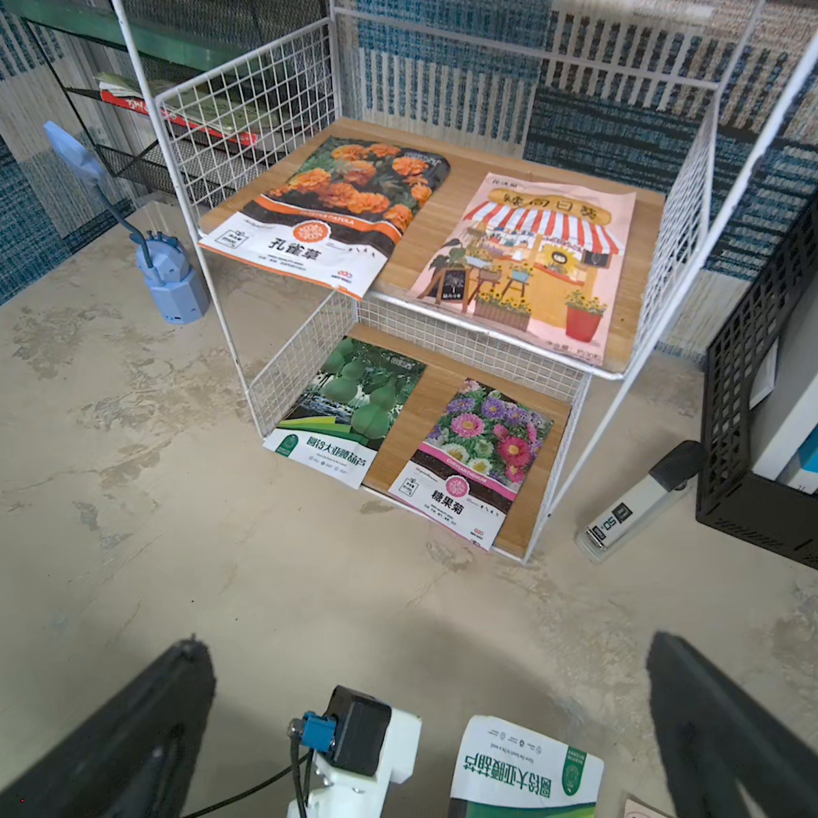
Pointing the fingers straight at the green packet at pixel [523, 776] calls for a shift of seven centimetres to the right and thirty centimetres down.
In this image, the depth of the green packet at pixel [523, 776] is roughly thirty-five centimetres.
